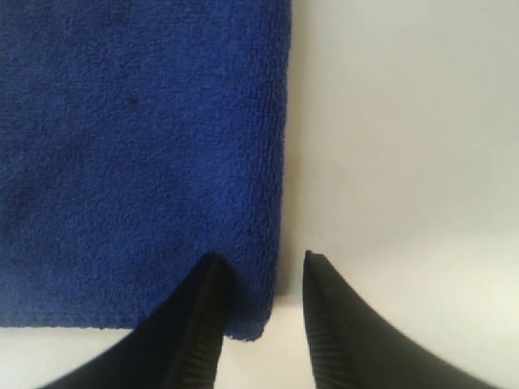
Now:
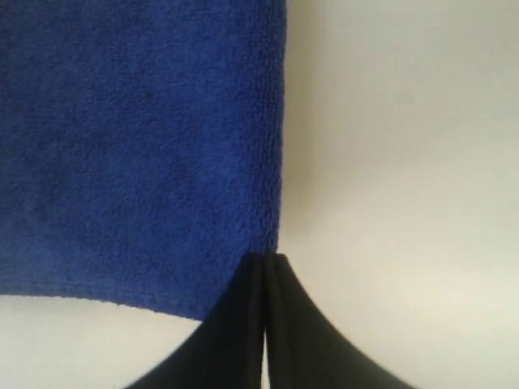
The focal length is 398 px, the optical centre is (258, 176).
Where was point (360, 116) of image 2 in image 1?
[507, 126]
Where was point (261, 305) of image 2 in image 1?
on the gripper
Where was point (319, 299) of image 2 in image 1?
[457, 352]
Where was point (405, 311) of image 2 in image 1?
out of view
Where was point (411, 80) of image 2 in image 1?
out of view
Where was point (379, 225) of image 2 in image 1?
out of view
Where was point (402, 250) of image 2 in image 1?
out of view
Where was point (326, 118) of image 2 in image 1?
[463, 131]
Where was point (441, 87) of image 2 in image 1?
out of view
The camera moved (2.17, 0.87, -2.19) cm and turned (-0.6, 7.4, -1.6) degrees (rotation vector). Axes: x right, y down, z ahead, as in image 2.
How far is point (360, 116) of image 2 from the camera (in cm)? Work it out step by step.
In image 1: (507, 126)
Lens distortion: small
Without the rotation = (507, 126) rotated by (0.6, -7.4, 1.6) degrees = (442, 131)
Parallax in x = 442 - 360 = 82 px
Pixels from centre = 442 - 258 = 184 px
Depth = (focal length * move right - pixels from centre * move ahead) / parallax = (398 * 2.17 - 184 * (-2.19)) / 82 = (863.66 - (-402.96)) / 82 = 1266.62 / 82 = 15.4 cm
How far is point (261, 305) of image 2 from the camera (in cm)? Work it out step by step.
In image 1: it moves with the camera, so can't triangulate
Depth ~ 8.8 cm
